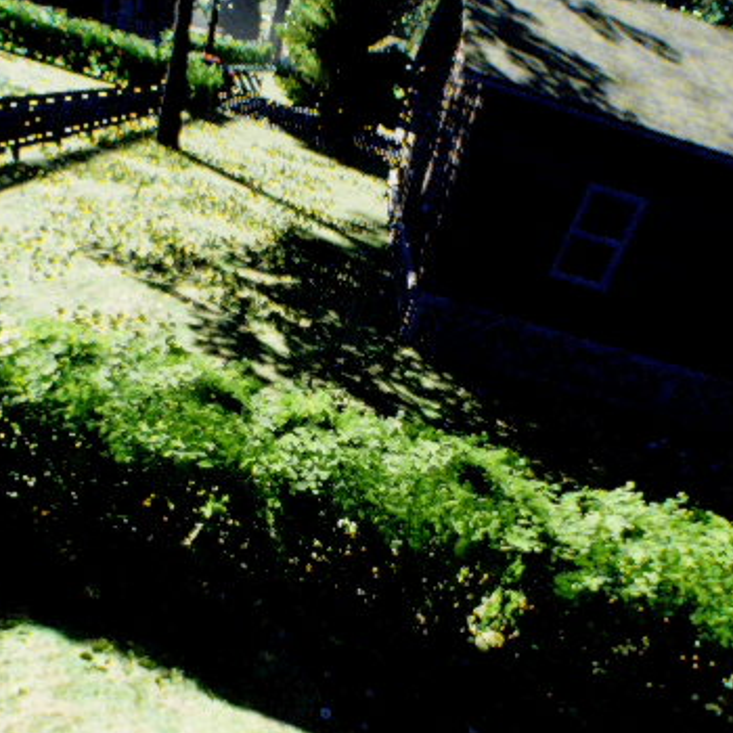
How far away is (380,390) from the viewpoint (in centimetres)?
1047

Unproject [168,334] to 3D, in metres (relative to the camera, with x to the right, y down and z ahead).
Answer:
(-2.99, -0.44, 10.05)

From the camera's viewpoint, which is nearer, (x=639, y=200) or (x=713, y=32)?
(x=639, y=200)

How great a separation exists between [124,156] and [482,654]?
18.7 m

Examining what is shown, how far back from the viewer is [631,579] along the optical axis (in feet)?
16.3

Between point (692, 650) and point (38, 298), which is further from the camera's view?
point (38, 298)

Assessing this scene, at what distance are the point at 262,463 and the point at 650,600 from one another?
9.78 ft

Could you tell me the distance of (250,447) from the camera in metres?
4.64

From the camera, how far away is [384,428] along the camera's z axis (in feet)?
17.5

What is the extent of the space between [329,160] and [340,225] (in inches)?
491

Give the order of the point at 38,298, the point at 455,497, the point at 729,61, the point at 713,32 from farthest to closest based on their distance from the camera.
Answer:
the point at 713,32, the point at 729,61, the point at 38,298, the point at 455,497

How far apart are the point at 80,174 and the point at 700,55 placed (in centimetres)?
1359

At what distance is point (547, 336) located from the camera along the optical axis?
1260 cm

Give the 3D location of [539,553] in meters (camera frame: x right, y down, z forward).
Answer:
(1.30, 1.44, 5.02)

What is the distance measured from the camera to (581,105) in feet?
32.3

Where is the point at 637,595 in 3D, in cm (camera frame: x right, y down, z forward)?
(195, 168, 478)

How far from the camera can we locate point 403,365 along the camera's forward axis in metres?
11.7

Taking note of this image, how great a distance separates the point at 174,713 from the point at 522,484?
3.00 metres

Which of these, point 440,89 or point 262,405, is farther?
point 440,89

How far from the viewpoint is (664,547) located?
522 cm

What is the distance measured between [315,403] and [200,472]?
1106 millimetres

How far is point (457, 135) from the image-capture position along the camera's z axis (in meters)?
12.7

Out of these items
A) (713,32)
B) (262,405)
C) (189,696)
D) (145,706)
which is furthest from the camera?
(713,32)
